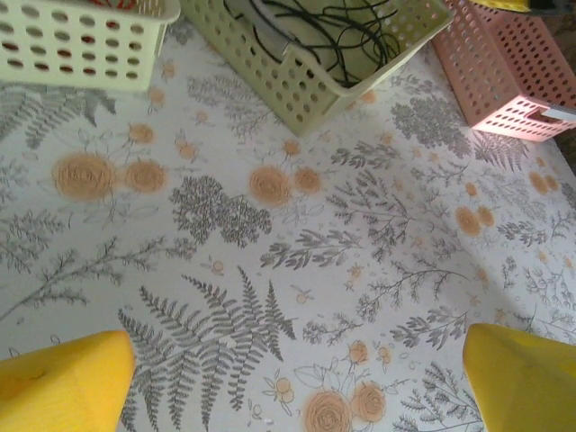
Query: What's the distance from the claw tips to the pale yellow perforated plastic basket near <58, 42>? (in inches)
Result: 10.1 inches, roughly.
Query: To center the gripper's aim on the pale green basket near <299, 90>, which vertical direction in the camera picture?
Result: Shift up.
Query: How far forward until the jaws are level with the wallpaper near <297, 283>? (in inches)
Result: 6.7 inches ahead.
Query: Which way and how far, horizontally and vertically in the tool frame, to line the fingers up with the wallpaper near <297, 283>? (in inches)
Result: To center the wallpaper near <297, 283> on the tool axis, the gripper moves 0.1 inches to the right and 4.2 inches down.
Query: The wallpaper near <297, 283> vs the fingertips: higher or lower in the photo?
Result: The wallpaper near <297, 283> is higher in the photo.
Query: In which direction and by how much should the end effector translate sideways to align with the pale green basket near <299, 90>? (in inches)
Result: Approximately 0.2 inches to the right.
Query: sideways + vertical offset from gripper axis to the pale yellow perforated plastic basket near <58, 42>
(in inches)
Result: Move the gripper 6.2 inches to the left and 3.0 inches up.
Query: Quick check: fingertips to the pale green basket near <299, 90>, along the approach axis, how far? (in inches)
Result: Around 10.5 inches to go.
